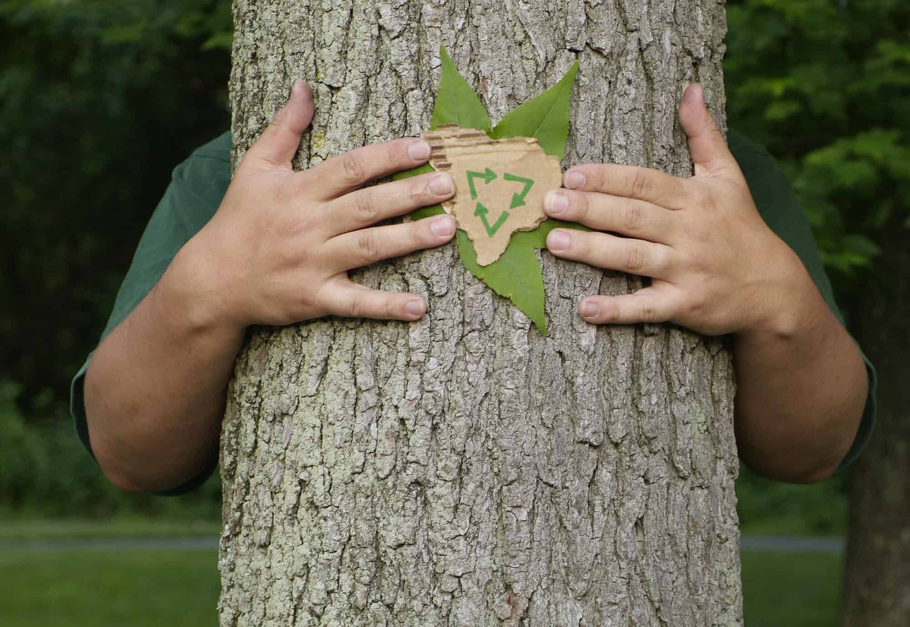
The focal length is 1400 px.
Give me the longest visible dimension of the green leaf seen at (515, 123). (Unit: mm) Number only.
205

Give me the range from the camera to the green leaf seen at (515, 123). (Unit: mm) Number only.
940

